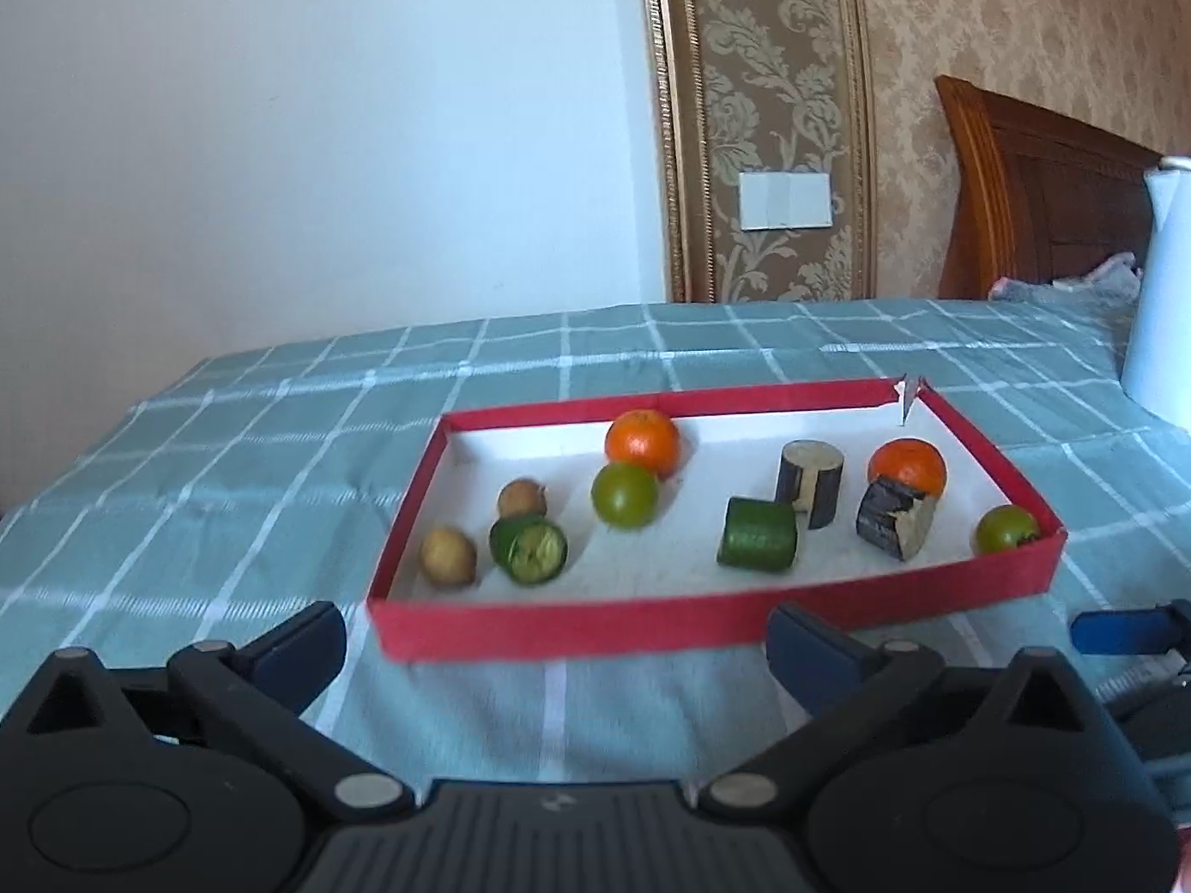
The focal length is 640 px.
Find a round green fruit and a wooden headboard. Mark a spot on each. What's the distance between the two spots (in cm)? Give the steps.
Round green fruit: pixel (624, 487), depth ~ 30.9 cm
Wooden headboard: pixel (1053, 193), depth ~ 96.8 cm
Offset across the image ~ 116.7 cm
Depth offset = 96.8 - 30.9 = 65.9 cm
Distance = sqrt(offset across the image**2 + depth offset**2) = sqrt(116.7**2 + 65.9**2) = 134.0 cm
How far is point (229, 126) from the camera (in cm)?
73.0
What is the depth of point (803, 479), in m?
0.30
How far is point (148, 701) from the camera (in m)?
0.08
